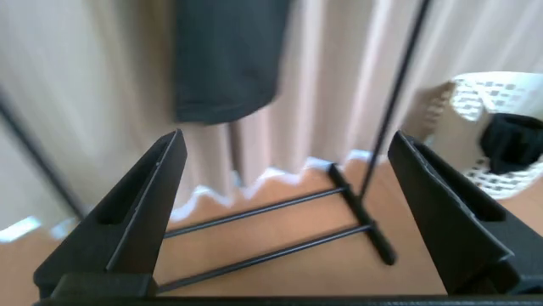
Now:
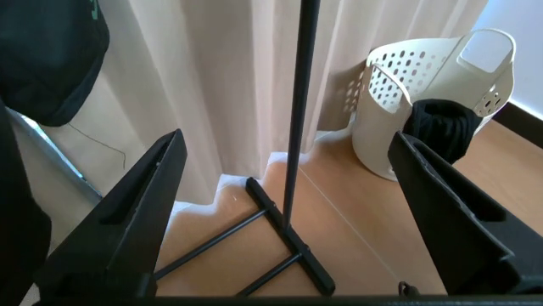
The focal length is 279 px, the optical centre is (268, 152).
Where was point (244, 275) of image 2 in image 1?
[317, 232]
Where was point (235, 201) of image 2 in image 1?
[315, 179]
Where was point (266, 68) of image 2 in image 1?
[369, 68]
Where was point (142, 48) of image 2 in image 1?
[300, 30]
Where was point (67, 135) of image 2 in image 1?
hidden
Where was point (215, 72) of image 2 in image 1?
[332, 62]
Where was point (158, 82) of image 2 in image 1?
[301, 55]
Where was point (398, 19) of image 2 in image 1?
[489, 51]
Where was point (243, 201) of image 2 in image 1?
[323, 181]
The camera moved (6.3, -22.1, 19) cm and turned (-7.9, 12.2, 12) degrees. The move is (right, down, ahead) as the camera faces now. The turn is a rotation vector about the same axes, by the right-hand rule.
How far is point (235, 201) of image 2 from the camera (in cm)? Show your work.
Same point in image 1: (315, 179)
Lens distortion: small
With the camera's turn undone = (315, 179) rotated by (7.9, -12.2, -12) degrees = (256, 136)
Shift in y = 136 - 201 = -65 px
Pixels from centre = 136 - 152 = -16 px
Depth = (focal length * move down - pixels from centre * move ahead) / shift = (279 * (-22.1) - (-16) * 19) / (-65) = (-6165.9 - (-304)) / (-65) = -5861.9 / (-65) = 90.2 cm
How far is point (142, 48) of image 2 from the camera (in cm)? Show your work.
Same point in image 1: (300, 30)
Lens distortion: small
With the camera's turn undone = (300, 30) rotated by (7.9, -12.2, -12) degrees = (208, -18)
Shift in x = 208 - 142 = 66 px
Pixels from centre = 208 - 268 = -60 px
Depth = (focal length * move right - pixels from centre * move ahead) / shift = (279 * 6.3 - (-60) * 19) / 66 = (1757.7 - (-1140)) / 66 = 2897.7 / 66 = 43.9 cm
